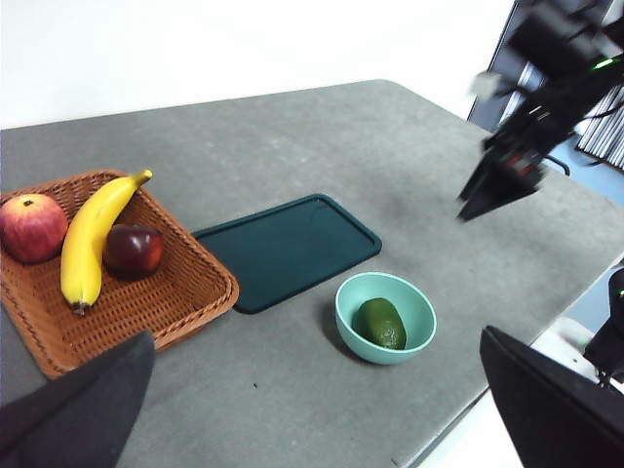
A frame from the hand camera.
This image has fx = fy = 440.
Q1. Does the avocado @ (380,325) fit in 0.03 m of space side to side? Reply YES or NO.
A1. NO.

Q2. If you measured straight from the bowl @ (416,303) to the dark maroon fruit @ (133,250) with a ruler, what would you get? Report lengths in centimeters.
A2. 34.2

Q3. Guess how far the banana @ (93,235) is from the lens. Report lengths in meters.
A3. 0.520

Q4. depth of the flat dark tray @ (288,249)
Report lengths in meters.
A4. 0.649

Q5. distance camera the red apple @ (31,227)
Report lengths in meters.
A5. 0.488

